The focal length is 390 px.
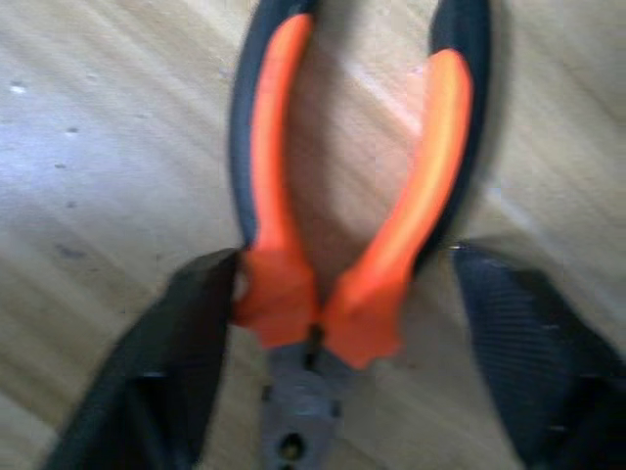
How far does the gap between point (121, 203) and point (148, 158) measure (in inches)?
0.58

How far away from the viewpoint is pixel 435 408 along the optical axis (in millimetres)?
113

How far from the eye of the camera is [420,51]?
96mm

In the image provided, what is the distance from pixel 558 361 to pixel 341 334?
45 mm

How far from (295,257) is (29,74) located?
8.4 centimetres

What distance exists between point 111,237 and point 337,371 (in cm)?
7.1

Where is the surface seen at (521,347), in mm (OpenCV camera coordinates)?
(41, 22, 73)

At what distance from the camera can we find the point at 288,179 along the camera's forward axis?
10.1 cm

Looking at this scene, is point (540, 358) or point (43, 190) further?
point (43, 190)

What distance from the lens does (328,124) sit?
0.10 metres

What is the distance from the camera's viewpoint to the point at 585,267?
0.347 feet

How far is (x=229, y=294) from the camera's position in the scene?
0.294ft

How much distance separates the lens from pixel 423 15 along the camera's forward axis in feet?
0.31

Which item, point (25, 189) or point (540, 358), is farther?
point (25, 189)

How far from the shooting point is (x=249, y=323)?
9.1 cm

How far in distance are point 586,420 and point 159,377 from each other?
6.9cm

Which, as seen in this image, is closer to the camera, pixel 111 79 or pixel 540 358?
pixel 540 358

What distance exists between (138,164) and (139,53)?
0.03m

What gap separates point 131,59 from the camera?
9.8 centimetres

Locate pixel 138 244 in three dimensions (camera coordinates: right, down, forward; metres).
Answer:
(-0.047, 0.003, 0.107)

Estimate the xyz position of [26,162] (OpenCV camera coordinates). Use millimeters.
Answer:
(-75, -19, 103)
